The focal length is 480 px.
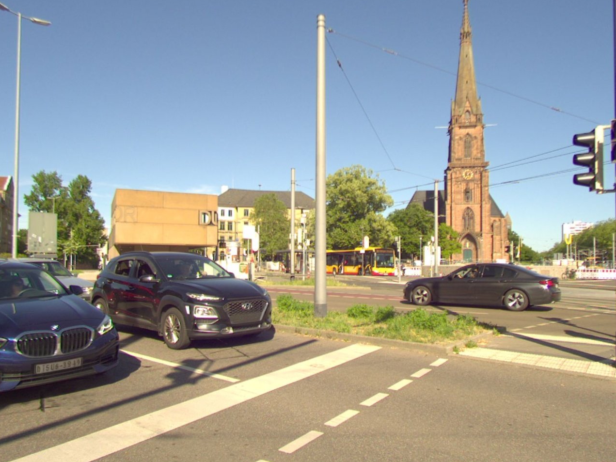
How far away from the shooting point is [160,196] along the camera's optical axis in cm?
4372

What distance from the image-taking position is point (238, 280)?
8.64 m

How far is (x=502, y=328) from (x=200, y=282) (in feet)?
20.4

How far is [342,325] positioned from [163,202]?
37.4 meters

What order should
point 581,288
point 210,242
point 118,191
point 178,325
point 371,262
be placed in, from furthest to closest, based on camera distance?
point 371,262 > point 210,242 > point 118,191 > point 581,288 > point 178,325

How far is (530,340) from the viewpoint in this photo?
29.8 feet

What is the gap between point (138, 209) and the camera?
42855 mm

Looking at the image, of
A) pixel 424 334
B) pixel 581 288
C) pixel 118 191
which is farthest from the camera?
pixel 118 191

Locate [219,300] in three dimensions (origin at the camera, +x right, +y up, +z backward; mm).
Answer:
(-1395, -1064, -7473)

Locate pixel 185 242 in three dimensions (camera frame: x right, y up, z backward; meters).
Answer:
(-11.37, -1.04, -44.40)

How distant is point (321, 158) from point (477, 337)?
532cm

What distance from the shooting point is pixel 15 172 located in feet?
69.0

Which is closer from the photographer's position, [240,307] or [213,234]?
[240,307]

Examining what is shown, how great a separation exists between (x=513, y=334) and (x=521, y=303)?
5.43 metres

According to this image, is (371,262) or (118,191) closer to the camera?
(118,191)

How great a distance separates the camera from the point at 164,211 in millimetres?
43754

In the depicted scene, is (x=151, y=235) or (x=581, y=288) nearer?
(x=581, y=288)

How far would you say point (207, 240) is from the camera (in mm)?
45197

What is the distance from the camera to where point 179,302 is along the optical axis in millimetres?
7258

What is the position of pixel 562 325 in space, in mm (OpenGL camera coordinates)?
(6000, -2187, -11549)

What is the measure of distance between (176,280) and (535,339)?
6.68 m

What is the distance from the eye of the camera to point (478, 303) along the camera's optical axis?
50.6 ft

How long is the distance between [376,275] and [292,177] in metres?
20.1
